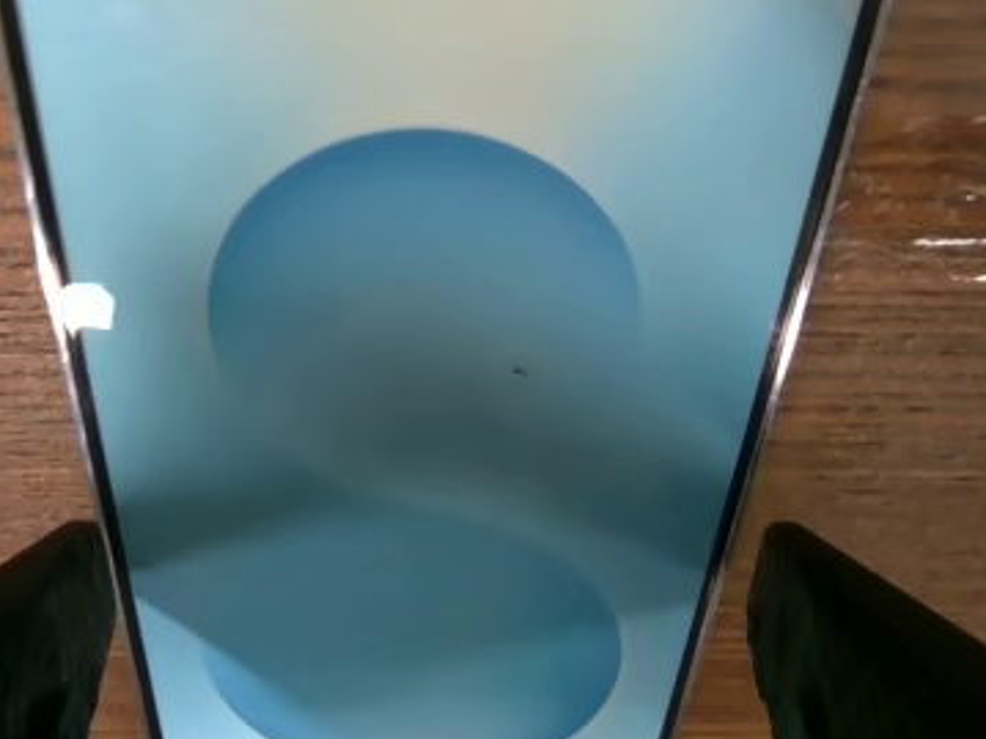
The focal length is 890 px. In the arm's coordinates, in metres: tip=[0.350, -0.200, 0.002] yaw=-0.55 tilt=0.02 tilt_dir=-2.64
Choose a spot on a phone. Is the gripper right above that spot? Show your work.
Phone: pixel (443, 28)
Going straight down, the gripper lands at: (432, 545)
Error right in the picture ≈ 0.001 m
Error up in the picture ≈ 0.057 m
Picture right, in the arm's axes = (cos(yaw), sin(yaw)) = (cos(-0.55), sin(-0.55)) = (0.853, -0.523)
Picture up, in the arm's axes = (-sin(yaw), cos(yaw)) = (0.523, 0.853)
Move = error right × picture right + error up × picture up = 0.001 × (0.853, -0.523) + 0.057 × (0.523, 0.853) = (0.031, 0.048) m
New position = tip + move = (0.350, -0.200) + (0.031, 0.048) = (0.381, -0.152) m
Distance to move = √(0.031² + 0.048²) = 0.057 m
Lined up (within 0.02 m)? 0.057 ≥ 0.02, so no
